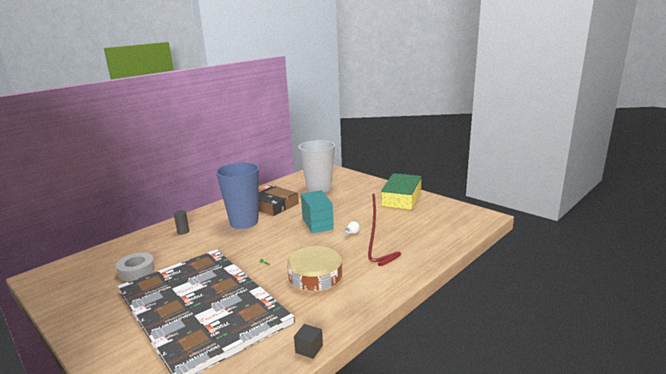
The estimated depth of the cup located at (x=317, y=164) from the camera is 39.2 in.
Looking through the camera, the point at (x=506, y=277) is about 68.4 in away.
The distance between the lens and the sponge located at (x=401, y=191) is 36.5 in.
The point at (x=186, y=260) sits 30.8 in from the camera.
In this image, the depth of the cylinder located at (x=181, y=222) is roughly 33.9 in.
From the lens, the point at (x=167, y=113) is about 40.6 in away.
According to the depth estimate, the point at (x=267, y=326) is 23.5 in from the camera.
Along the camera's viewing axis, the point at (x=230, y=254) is 31.3 in out.
